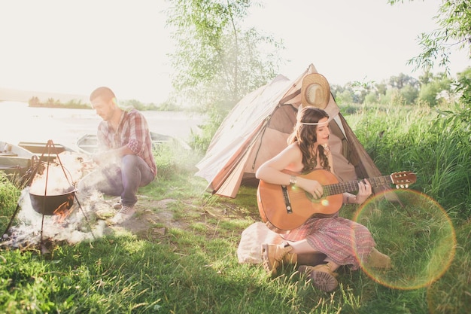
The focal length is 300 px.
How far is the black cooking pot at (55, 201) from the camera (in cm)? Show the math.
Endpoints: (30, 201), (74, 197)
Real size ≈ 36.2 cm
Apparent size = √((74 - 30)² + (201 - 197)²) = 44 px
Depth = focal length × real size / apparent size = 300 × 36.2 / 44 = 246.8 cm
